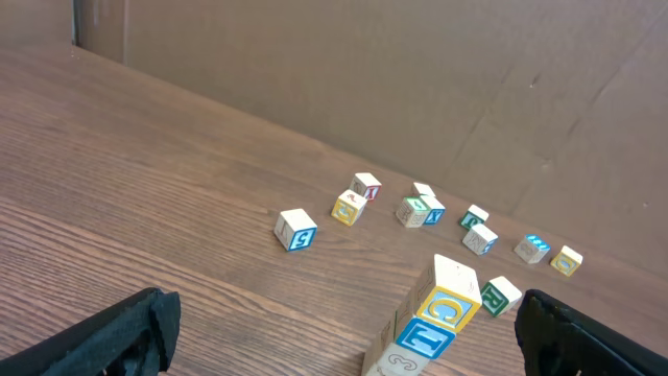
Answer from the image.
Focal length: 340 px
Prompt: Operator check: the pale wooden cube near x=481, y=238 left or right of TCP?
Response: right

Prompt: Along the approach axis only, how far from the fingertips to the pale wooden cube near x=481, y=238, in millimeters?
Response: 323 millimeters

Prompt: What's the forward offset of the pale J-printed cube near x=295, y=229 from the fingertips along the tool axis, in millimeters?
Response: 215 millimeters

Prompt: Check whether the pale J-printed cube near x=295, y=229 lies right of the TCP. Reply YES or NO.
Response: NO

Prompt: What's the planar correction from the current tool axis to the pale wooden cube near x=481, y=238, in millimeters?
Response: 204 millimeters to the right / 198 millimeters down

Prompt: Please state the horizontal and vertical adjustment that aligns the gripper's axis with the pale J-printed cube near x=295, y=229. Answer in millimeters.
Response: 39 millimeters to the left / 113 millimeters down

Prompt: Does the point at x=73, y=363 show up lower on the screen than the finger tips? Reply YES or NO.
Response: YES

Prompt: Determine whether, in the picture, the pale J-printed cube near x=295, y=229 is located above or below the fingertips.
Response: above

